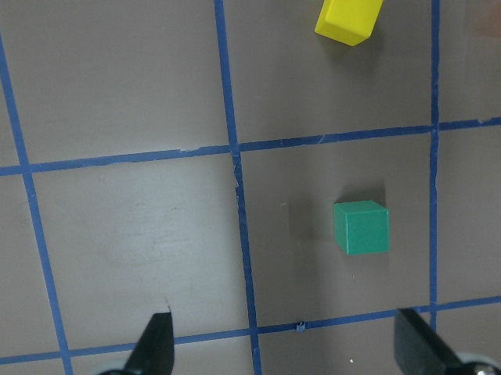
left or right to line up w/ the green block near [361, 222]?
right
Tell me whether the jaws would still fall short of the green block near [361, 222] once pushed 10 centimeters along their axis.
Yep.
